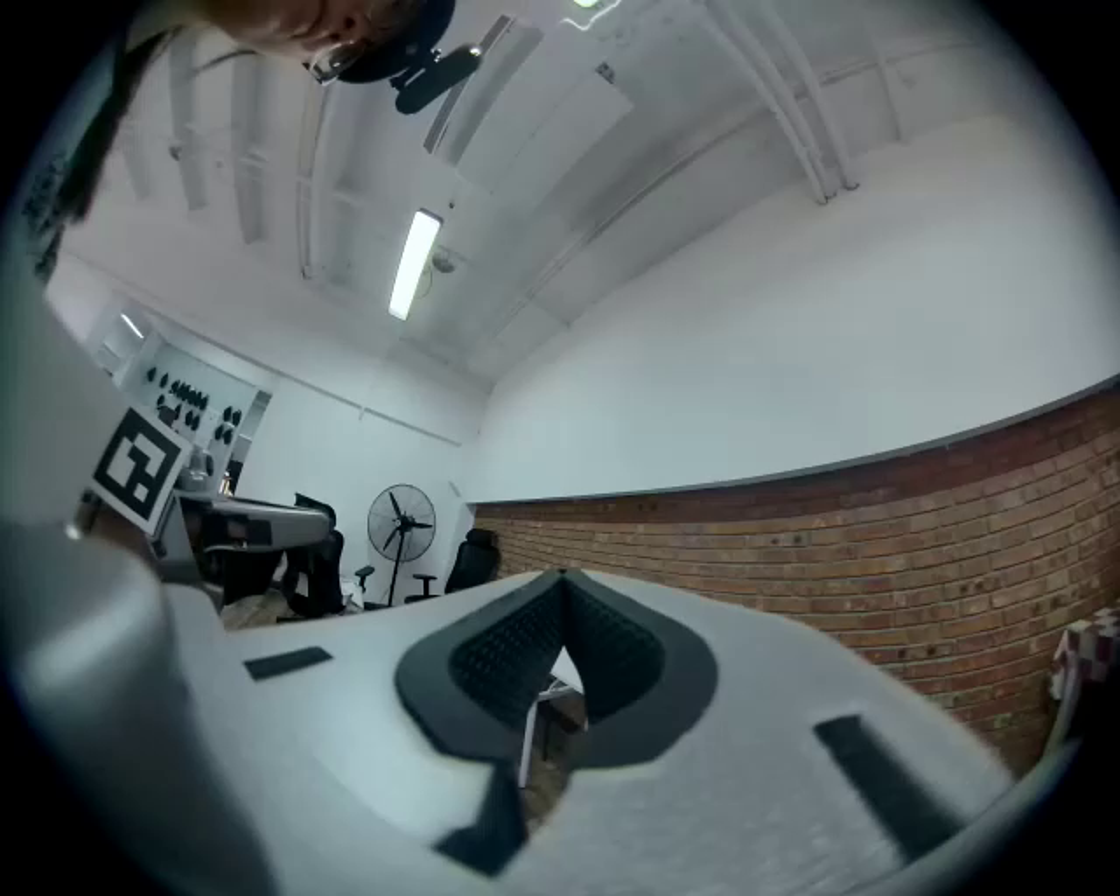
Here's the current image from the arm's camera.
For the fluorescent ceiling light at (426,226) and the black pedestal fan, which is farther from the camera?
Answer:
The black pedestal fan lies farther out.
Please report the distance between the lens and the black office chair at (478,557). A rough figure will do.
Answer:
That's 2.27 m.
